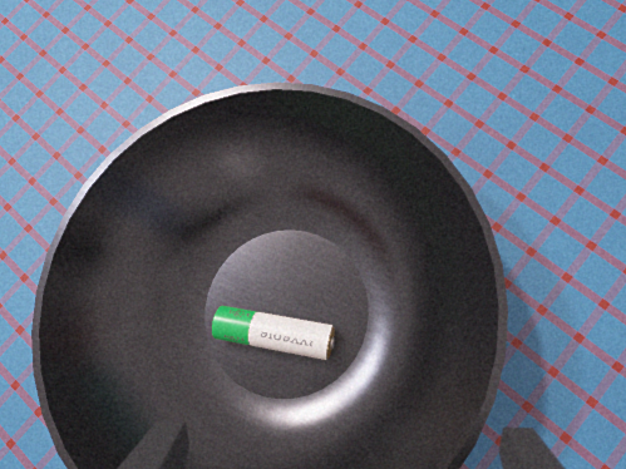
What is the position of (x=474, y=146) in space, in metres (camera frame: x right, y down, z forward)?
(0.076, -0.041, 0.235)

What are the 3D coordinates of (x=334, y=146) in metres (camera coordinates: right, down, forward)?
(0.009, -0.038, 0.217)

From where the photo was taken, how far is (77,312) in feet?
0.69

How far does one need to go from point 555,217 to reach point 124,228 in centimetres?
18.7

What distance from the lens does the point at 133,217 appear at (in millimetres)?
224

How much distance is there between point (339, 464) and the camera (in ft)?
0.64

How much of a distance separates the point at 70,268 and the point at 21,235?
0.08 m

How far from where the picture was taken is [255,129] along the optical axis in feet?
0.72

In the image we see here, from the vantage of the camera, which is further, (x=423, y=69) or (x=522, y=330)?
(x=423, y=69)

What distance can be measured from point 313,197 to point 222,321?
0.220ft

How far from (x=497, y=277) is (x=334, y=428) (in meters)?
0.09

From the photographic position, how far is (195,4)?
11.02 inches

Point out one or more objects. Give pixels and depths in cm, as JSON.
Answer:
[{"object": "bowl", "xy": [286, 246], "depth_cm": 23.5}, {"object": "battery", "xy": [274, 332], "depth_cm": 21.2}]

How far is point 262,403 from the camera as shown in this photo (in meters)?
0.22

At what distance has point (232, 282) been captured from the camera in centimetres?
23.5

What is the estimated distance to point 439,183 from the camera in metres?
0.19

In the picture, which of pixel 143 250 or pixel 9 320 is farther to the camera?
pixel 9 320
